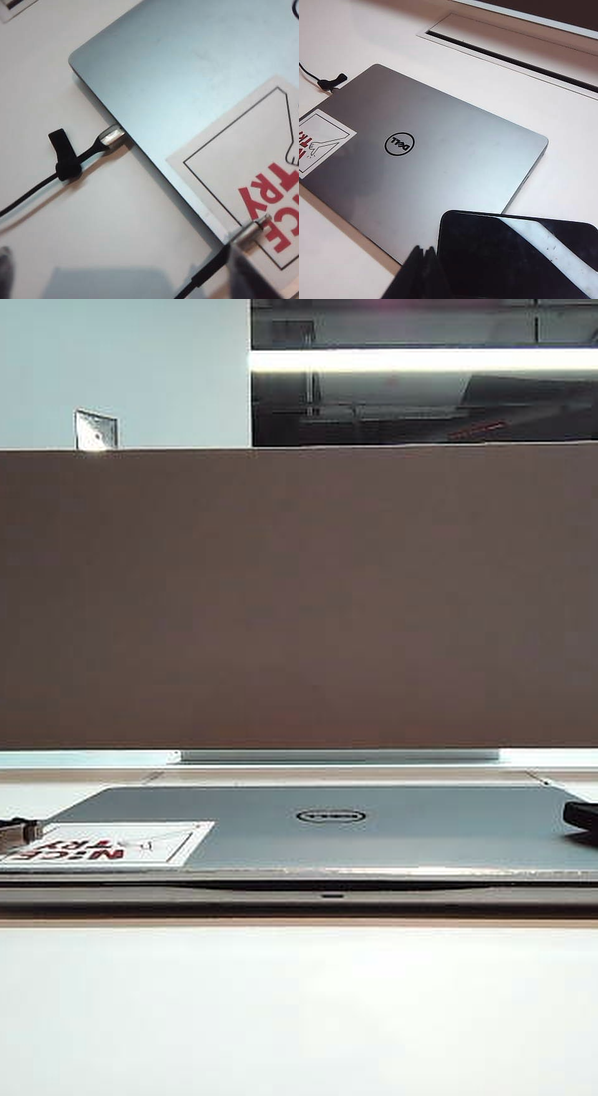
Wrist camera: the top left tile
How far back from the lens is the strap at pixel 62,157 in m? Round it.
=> 0.22
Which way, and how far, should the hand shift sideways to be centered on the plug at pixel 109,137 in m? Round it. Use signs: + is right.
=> -0.02
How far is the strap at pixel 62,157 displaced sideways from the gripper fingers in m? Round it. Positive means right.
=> -0.05
